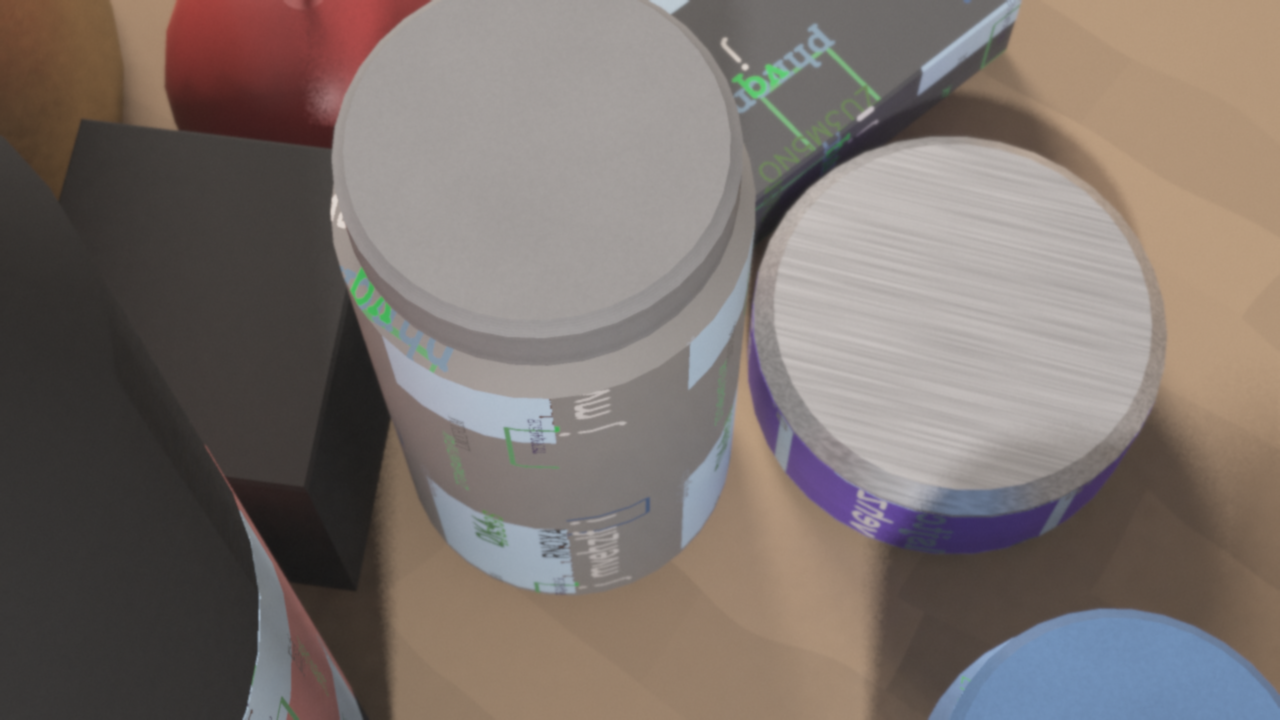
**Which has the larger depth value, the can at column 953, row 344 or the jar at column 550, row 277?**
The can

**Which is the more faraway one, the point at column 422, row 606 or the point at column 706, row 368?**
The point at column 422, row 606

**Depth to the point at column 735, row 68, please.**
44.8 cm

